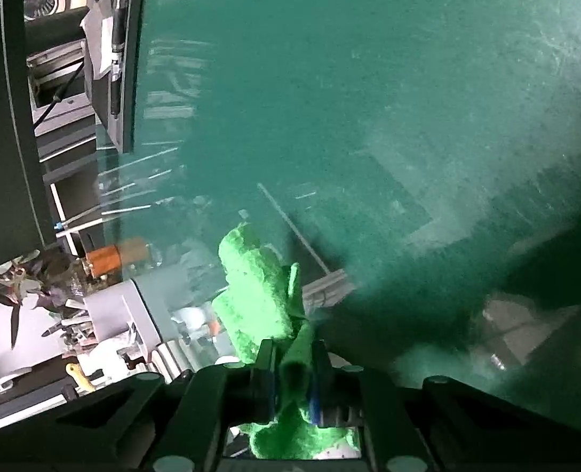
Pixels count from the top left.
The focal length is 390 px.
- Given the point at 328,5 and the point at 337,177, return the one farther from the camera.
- The point at 337,177 is the farther one.
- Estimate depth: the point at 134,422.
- 6.5 cm from the camera.
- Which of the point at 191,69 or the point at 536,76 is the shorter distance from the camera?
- The point at 536,76 is nearer the lens.
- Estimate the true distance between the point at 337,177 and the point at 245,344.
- 8.0 cm or so.
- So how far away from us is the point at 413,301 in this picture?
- 15.3 cm.
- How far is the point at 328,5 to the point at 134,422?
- Estimated: 15.7 cm.
